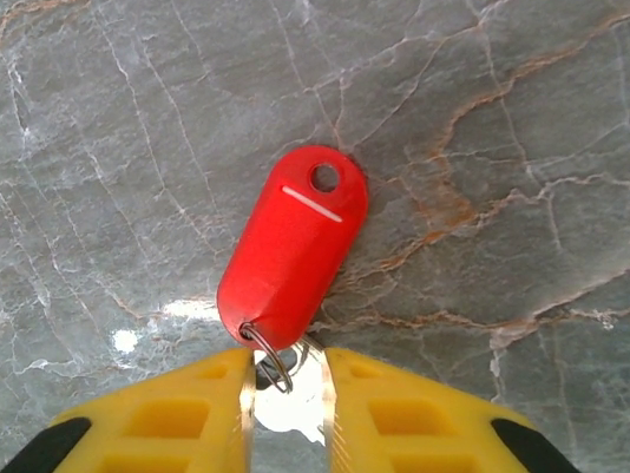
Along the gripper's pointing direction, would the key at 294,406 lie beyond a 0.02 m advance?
Nope
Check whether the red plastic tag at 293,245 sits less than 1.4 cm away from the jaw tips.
Nope
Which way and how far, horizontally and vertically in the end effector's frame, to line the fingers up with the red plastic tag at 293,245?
Right: 0.001 m, up: 0.022 m
